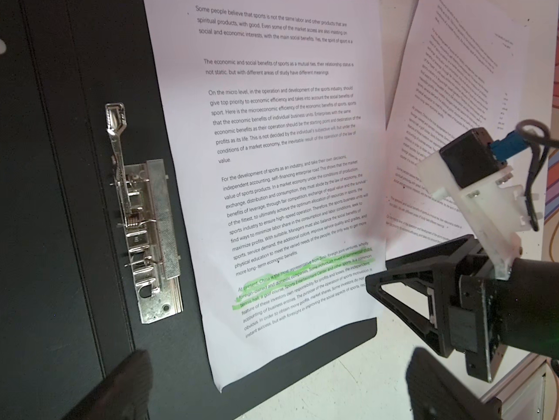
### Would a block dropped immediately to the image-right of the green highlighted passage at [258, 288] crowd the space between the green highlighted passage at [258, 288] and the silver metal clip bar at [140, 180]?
No.

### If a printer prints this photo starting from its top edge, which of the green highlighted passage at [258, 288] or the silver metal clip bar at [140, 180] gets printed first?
The silver metal clip bar.

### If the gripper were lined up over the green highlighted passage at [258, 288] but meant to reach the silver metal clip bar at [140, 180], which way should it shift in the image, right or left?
Left.

